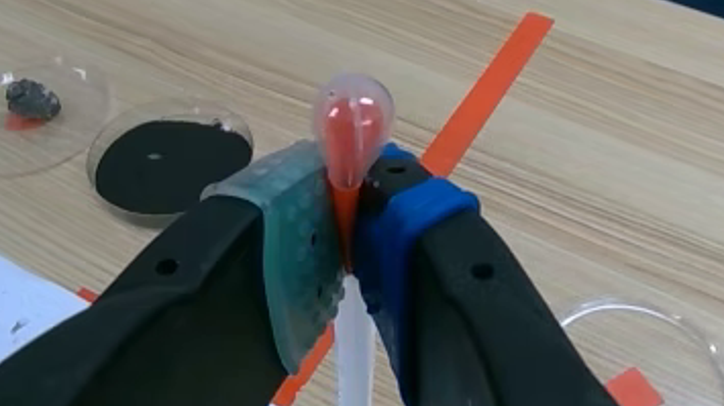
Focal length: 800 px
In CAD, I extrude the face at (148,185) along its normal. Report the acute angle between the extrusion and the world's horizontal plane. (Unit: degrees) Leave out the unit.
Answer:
89
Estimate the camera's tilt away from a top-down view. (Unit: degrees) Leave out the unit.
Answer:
39
